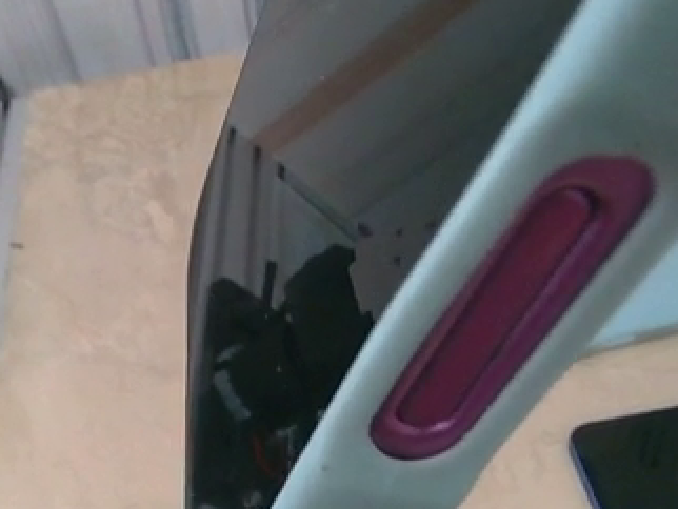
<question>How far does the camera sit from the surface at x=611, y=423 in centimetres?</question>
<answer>43.0 cm</answer>
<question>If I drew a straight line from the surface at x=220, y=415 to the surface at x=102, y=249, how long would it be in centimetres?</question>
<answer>48.9 cm</answer>
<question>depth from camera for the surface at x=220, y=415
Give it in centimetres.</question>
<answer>8.9 cm</answer>
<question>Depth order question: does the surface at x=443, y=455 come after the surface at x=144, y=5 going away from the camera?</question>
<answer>no</answer>
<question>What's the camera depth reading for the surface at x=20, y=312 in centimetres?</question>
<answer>51.9 cm</answer>
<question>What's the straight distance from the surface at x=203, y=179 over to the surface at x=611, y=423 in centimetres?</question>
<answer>31.9 cm</answer>
